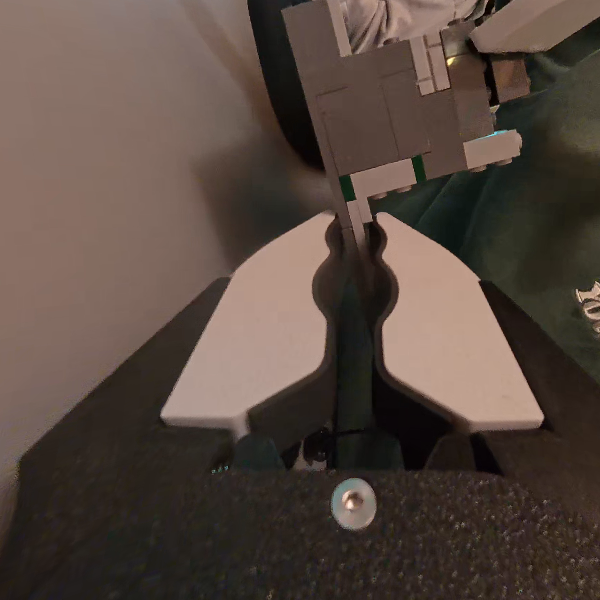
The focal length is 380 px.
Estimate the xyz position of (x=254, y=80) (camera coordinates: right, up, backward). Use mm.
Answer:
(-24, 122, -199)

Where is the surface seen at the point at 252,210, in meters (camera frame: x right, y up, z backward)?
(-0.021, 0.045, -0.183)

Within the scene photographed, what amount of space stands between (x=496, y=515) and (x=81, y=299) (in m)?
0.10

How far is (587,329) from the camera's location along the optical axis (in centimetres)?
16.9

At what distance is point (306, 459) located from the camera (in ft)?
0.63

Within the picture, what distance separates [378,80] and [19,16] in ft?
0.30

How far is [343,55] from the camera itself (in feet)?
0.32

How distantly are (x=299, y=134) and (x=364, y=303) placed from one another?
142 mm

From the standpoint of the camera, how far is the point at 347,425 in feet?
0.67

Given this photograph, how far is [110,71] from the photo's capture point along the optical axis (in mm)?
120

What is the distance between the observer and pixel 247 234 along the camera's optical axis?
0.18 m

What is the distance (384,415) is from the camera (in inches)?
3.04

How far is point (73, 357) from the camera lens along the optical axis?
10.5 centimetres

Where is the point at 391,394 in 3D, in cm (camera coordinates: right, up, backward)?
(1.8, -1.7, -7.1)

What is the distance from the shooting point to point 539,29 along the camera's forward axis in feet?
0.27

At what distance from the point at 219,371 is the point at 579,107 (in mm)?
262

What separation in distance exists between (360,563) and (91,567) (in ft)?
0.10
